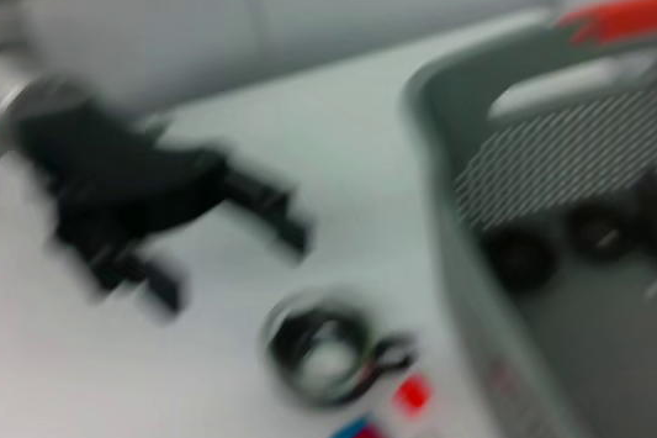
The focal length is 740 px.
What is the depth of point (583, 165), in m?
0.526
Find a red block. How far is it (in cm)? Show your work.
Location: (409, 394)
Edges: (401, 407), (425, 383)
Size in pixels = √((425 - 401)² + (407 - 383)²) = 34 px
True size ≈ 2.3 cm
Distance = focal length × true size / size in pixels = 740 × 2.3 / 34 = 50.1 cm
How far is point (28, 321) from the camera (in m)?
0.573
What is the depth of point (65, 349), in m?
0.550
